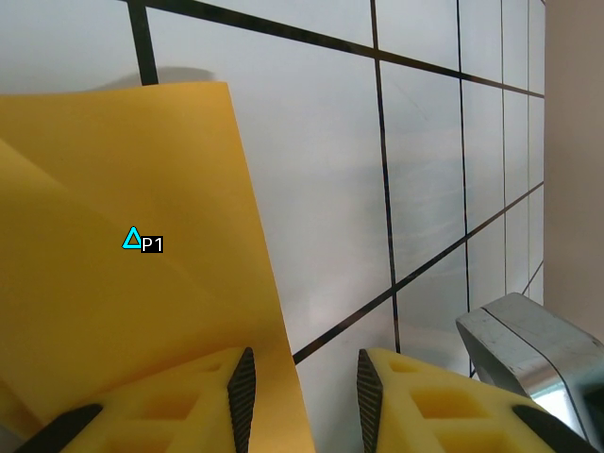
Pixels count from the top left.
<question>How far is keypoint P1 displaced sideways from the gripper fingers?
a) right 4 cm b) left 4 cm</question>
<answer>b)</answer>
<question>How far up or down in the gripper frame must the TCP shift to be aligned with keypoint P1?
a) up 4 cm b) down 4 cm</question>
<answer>a)</answer>
